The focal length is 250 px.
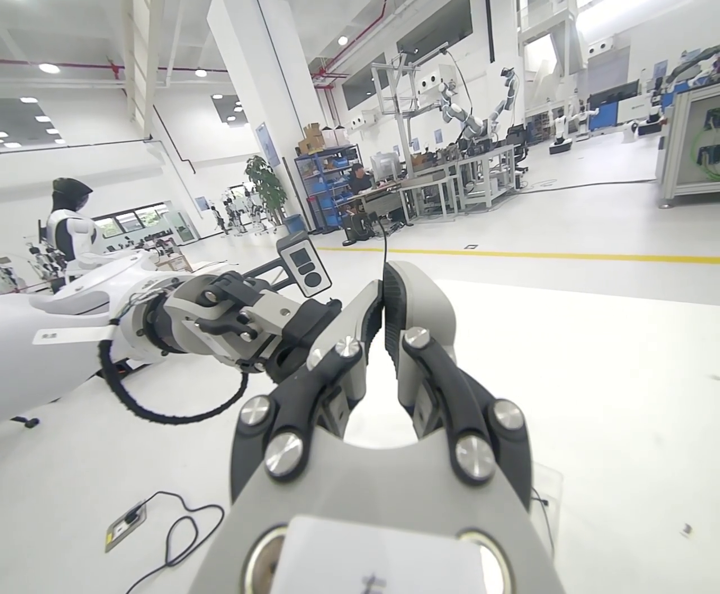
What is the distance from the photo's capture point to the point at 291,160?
16.616 feet

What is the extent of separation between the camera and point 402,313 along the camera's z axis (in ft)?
0.333

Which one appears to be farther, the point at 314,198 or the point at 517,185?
the point at 314,198

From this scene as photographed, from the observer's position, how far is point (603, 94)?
5088mm

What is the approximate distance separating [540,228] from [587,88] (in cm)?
491.5

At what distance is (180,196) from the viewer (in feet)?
20.095

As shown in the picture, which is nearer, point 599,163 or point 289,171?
point 599,163

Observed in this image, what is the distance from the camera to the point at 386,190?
4.294 m

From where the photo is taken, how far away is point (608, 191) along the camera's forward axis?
122.32 inches

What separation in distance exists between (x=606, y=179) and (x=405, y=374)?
4.781m

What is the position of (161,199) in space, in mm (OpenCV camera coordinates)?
(-5261, -1878, 5992)

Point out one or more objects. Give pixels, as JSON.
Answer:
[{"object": "tie", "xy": [386, 246]}]

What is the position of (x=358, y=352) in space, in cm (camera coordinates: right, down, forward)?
(-0.8, 2.5, 8.2)

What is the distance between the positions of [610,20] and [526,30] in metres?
1.443

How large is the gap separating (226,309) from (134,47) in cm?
815.9

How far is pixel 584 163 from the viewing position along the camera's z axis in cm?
437.1

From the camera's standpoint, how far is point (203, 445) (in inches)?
52.47

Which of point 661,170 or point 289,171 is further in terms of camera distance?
point 289,171
